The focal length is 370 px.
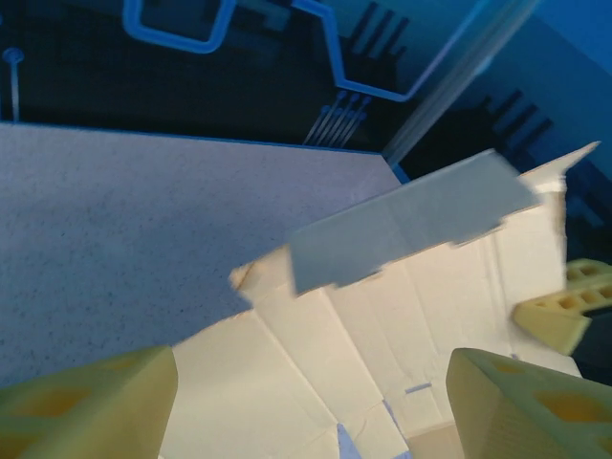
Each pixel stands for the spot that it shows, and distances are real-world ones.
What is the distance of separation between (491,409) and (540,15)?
0.881 meters

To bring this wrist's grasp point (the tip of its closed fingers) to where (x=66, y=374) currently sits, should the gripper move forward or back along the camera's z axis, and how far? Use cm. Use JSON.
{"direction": "back", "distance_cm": 1.9}

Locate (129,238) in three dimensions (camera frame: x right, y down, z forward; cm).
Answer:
(-22.0, 1.2, 46.2)

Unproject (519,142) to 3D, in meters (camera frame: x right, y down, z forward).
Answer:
(0.437, -0.176, 0.754)

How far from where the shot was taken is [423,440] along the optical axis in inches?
11.67

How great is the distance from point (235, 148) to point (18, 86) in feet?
1.041

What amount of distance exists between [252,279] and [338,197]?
22.40 inches

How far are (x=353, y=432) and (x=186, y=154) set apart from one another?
484 millimetres

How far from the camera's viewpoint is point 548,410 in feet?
0.205

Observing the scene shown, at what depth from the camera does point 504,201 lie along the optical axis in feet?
0.459

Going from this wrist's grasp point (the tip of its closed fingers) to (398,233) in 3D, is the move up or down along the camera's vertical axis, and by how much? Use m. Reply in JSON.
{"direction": "up", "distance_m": 0.032}

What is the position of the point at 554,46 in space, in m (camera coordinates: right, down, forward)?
(0.469, -0.345, 0.696)

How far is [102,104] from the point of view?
53.9 centimetres

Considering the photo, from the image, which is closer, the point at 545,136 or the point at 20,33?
the point at 20,33

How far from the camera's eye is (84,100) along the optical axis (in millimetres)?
522

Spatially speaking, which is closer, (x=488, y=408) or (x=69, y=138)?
(x=488, y=408)

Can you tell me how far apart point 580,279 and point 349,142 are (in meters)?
0.688

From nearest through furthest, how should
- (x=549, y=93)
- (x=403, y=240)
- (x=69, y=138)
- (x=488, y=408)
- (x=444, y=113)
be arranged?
(x=488, y=408), (x=403, y=240), (x=69, y=138), (x=549, y=93), (x=444, y=113)

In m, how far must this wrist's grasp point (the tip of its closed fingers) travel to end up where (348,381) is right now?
0.181

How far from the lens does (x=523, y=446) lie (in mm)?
62

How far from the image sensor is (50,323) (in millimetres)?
362

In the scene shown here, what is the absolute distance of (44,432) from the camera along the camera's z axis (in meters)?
0.056

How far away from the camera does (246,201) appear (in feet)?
1.987

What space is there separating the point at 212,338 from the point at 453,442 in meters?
0.219

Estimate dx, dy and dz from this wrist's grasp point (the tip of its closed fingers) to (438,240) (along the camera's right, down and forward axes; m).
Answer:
(0.048, -0.030, 0.045)

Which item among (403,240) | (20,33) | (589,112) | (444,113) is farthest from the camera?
(444,113)

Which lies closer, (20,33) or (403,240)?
(403,240)
